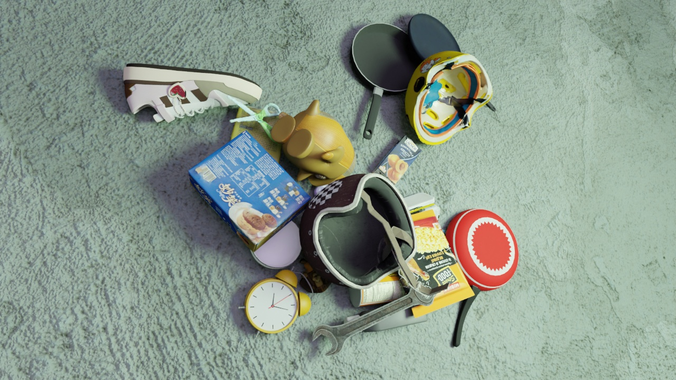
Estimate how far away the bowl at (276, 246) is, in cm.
104.9
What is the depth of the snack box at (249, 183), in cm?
100.4
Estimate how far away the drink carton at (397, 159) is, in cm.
122.0
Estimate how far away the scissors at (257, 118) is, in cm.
105.8
